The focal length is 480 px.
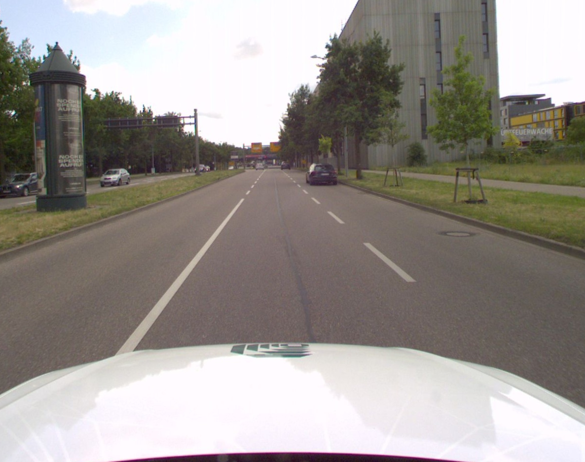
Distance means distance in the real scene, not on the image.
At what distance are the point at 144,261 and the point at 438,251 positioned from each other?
4.79m

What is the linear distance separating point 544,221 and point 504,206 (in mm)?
3423

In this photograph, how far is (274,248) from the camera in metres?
8.55

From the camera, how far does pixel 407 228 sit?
10989 millimetres

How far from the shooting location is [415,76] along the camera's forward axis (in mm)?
62575

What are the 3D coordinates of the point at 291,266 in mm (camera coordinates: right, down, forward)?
(-45, 484, 7024)

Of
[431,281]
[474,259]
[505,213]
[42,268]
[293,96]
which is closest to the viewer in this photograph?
[431,281]

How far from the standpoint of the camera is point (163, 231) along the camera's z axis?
10.7 metres

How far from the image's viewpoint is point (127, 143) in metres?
62.0

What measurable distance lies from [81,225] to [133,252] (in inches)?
135

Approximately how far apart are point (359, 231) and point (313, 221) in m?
1.96

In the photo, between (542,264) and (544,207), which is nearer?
(542,264)

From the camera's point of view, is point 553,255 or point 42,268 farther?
point 553,255

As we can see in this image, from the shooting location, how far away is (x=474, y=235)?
9.85m

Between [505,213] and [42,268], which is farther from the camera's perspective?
[505,213]

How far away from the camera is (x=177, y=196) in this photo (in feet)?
69.9

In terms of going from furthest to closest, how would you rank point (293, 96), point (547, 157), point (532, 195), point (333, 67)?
point (293, 96)
point (547, 157)
point (333, 67)
point (532, 195)

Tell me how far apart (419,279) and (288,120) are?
222ft

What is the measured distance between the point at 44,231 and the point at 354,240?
6.14 m

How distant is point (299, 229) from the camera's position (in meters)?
10.9

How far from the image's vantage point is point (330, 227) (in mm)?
11196

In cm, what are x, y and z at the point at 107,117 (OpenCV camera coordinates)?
(-2142, -1282, 5258)

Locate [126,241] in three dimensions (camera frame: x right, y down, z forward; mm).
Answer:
(-3316, 183, 9408)
